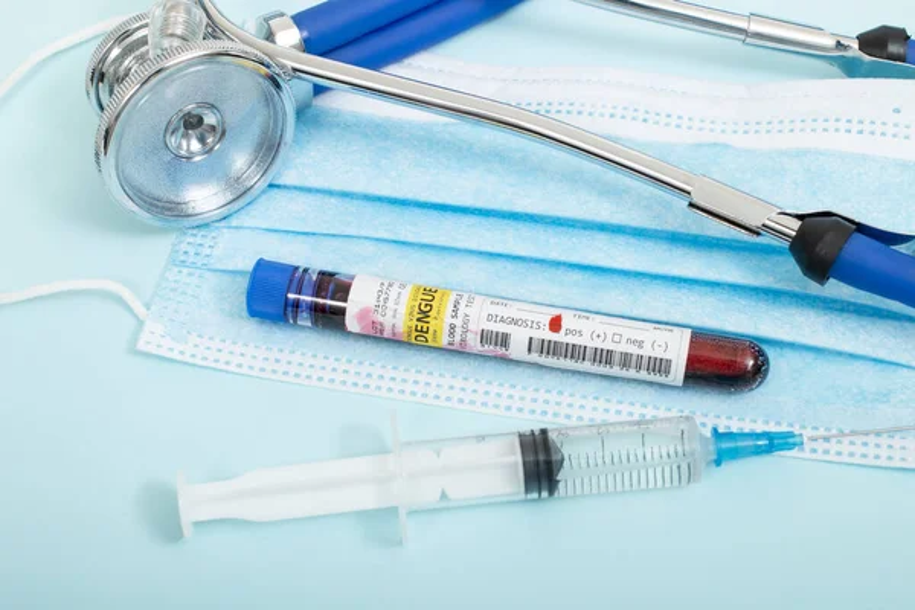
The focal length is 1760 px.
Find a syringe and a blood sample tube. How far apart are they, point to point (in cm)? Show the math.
Syringe: at (481, 471), depth ~ 34.2 cm
Blood sample tube: at (504, 328), depth ~ 35.5 cm
Gap in the image plane ~ 2.8 cm
Depth gap = 35.5 - 34.2 = 1.3 cm
Distance = sqrt(gap in the image plane**2 + depth gap**2) = sqrt(2.8**2 + 1.3**2) = 3.1 cm
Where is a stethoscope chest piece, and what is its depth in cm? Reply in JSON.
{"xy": [189, 127], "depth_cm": 37.1}
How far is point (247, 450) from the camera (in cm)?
35.5
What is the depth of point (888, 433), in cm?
34.8
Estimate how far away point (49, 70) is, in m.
0.420
